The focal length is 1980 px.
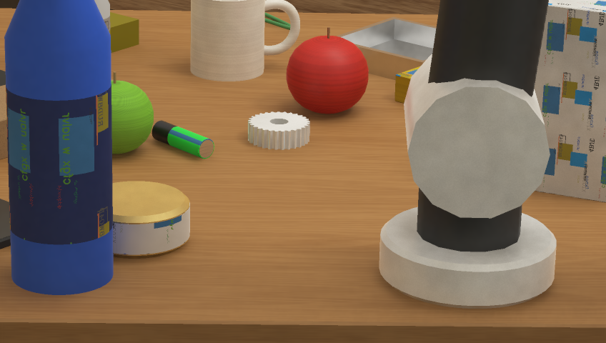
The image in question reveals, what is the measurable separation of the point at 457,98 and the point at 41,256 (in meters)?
0.323

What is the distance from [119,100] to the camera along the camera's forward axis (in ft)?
5.601

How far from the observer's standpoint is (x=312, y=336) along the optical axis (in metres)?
1.418

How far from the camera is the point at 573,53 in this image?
5.328ft

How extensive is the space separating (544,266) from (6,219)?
42.9cm

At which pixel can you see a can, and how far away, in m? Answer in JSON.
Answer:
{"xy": [148, 219], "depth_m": 1.506}

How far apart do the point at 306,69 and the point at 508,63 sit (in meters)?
0.440

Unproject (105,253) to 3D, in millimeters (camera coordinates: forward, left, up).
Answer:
(1461, 146, -60)

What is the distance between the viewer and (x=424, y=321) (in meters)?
1.421

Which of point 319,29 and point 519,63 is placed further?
point 319,29

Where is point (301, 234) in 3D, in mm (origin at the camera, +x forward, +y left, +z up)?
(1572, 1, -50)

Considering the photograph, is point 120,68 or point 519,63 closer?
point 519,63

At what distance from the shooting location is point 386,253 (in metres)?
1.471

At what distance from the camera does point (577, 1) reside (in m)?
1.633

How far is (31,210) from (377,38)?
71.1cm

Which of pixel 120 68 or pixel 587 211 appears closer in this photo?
pixel 587 211

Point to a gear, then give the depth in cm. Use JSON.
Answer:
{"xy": [279, 130], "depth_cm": 175.7}

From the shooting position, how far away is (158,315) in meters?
1.420

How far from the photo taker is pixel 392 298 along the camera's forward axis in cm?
145.8
